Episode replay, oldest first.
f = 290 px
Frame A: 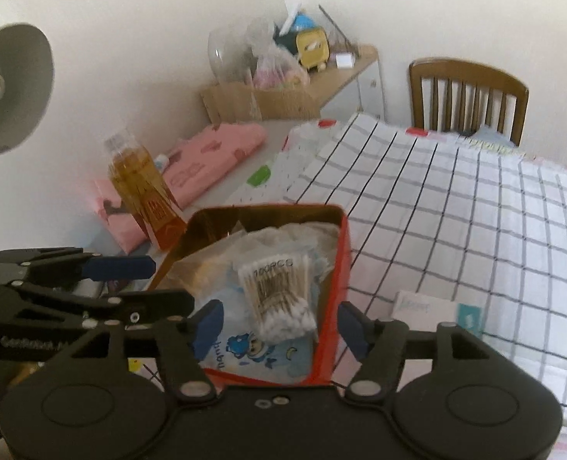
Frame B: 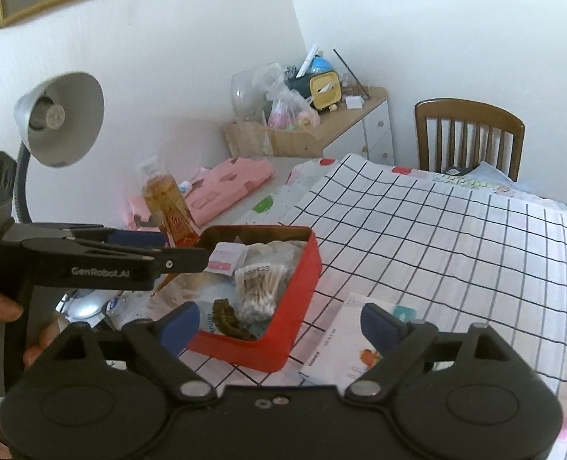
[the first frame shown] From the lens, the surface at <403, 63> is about 91 cm away.
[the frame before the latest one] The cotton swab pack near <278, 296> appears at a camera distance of 22 cm.
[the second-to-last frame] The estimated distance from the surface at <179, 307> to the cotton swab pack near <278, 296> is 9 cm.
